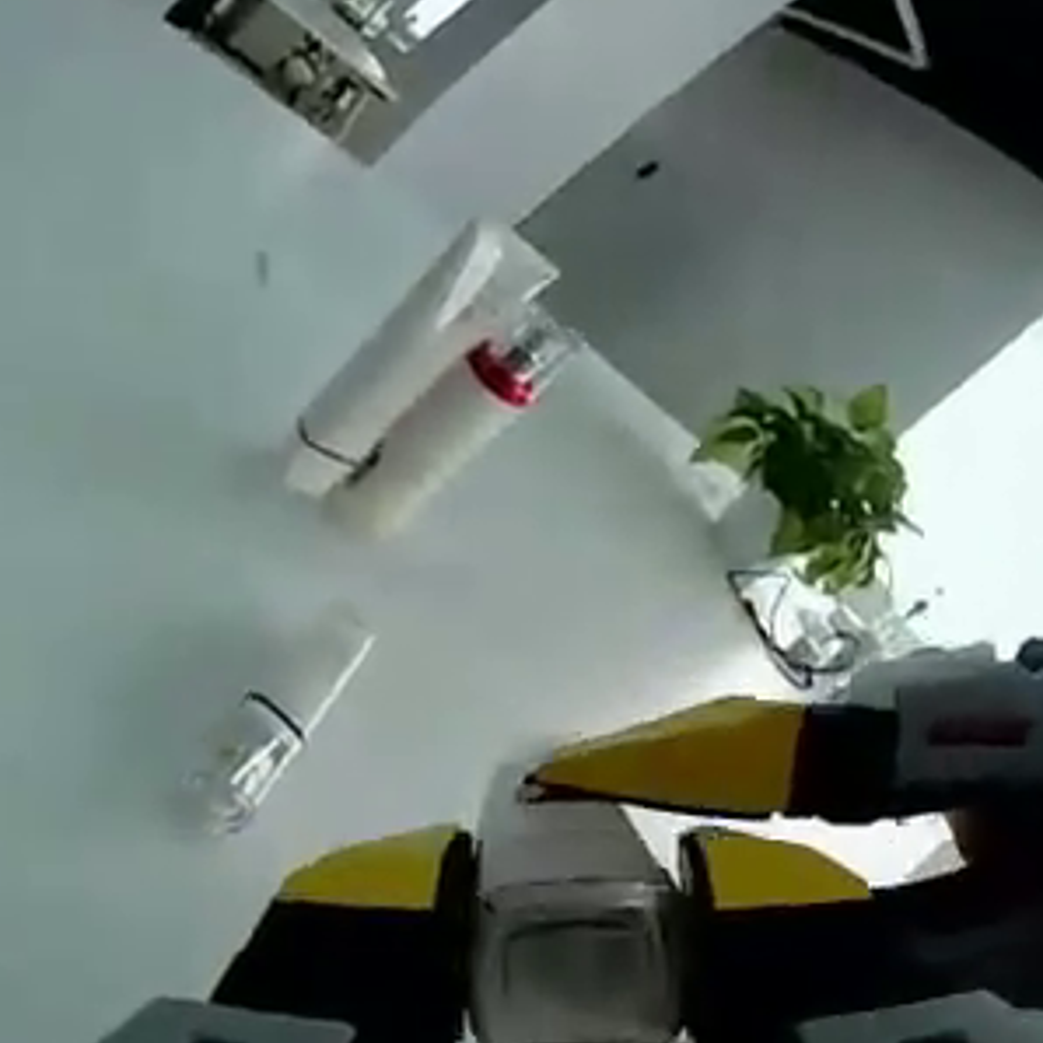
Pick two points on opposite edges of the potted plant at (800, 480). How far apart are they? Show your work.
Real size ≈ 33.9 cm
Edges: (794, 386), (807, 582)
Apparent size = sqrt((807 - 794)^2 + (582 - 386)^2) = 196 px
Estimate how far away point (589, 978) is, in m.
0.08
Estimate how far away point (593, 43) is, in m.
2.43
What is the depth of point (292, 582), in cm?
34.2
